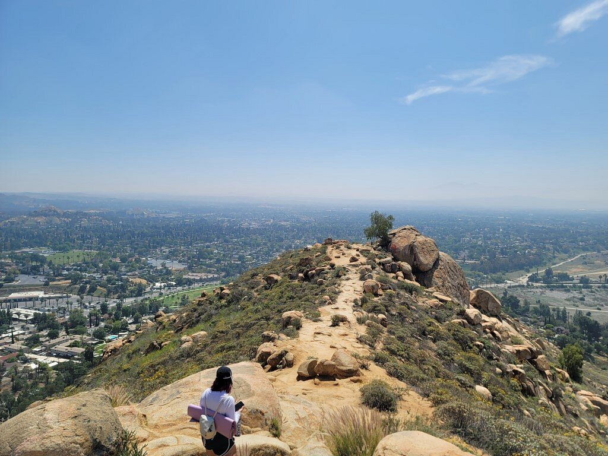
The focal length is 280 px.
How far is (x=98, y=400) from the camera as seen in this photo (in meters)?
4.90

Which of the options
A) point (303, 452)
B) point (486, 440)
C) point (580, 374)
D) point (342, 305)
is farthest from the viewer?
point (580, 374)

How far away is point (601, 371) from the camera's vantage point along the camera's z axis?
38.5 metres

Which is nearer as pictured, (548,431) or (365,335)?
(548,431)

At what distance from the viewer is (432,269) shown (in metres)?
28.2

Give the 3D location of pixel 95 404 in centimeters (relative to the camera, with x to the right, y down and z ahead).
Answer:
(-355, 300, 476)

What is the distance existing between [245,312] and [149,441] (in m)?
16.0

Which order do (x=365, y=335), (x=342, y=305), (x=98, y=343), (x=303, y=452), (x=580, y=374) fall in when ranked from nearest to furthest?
(x=303, y=452) → (x=365, y=335) → (x=342, y=305) → (x=580, y=374) → (x=98, y=343)

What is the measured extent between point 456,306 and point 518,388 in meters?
7.97

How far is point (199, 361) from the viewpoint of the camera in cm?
1341

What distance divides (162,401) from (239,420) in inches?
128

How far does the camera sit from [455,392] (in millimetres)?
9312

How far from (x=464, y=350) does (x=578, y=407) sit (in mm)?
8184

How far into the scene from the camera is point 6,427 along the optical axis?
4.07 meters

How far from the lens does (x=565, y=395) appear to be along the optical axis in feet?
55.3

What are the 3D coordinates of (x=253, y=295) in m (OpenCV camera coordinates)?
(-4.49, 6.08, 24.98)

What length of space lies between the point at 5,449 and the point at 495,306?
34.5 m

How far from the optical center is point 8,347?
6234 centimetres

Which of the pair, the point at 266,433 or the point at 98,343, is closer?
the point at 266,433

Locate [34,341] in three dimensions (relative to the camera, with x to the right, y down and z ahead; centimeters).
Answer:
(-6245, 2623, 6481)

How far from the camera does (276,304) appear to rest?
66.9ft

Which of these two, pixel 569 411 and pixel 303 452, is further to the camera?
pixel 569 411

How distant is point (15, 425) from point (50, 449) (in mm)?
729
